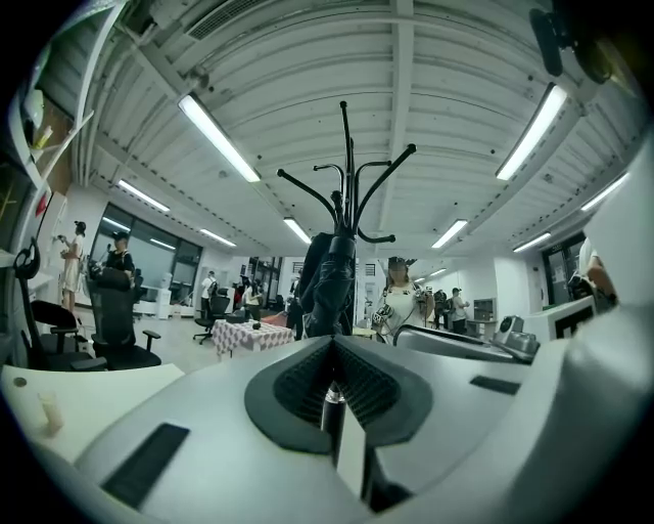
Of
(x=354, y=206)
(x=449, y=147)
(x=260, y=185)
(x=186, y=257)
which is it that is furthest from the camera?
(x=186, y=257)

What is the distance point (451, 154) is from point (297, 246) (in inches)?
173.11

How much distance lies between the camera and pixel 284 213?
2.996 metres

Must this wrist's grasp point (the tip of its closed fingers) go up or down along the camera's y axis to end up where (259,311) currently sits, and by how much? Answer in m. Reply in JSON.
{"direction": "down", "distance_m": 1.240}

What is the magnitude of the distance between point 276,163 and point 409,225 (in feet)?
9.166

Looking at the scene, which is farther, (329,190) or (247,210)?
(247,210)

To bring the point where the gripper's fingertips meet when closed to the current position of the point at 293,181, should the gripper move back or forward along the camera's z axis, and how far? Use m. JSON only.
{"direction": "forward", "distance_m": 0.274}

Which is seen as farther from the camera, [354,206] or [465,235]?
[465,235]

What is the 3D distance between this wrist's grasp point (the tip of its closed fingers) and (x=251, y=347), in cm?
168.6

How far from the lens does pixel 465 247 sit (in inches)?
133.19

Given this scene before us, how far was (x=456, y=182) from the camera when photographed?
5.672ft

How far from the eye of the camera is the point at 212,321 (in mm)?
2652

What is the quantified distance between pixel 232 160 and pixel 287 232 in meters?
2.637

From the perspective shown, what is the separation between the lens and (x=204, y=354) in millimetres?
1966

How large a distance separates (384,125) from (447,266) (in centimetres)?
466.4

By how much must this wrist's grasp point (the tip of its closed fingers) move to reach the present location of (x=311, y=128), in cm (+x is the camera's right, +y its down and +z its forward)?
(-20.1, -147.7, 125.8)

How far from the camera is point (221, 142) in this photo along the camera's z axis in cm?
111.3

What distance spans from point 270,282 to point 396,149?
4.460 meters

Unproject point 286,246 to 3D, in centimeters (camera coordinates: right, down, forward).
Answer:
(-138.9, -45.8, 495.0)

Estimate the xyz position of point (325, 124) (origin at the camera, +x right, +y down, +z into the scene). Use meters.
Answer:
(-0.037, -1.426, 1.316)

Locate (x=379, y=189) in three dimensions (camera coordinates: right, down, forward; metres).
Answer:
(0.766, -1.065, 2.164)

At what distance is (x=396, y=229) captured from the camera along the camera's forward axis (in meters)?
3.292

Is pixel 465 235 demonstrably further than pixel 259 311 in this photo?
No

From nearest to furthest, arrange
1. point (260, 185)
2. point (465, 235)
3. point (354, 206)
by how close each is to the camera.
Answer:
point (354, 206) → point (260, 185) → point (465, 235)

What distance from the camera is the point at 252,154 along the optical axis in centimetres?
168.5

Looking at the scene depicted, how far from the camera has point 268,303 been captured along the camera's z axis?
4.345 m

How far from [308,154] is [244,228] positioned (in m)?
3.006
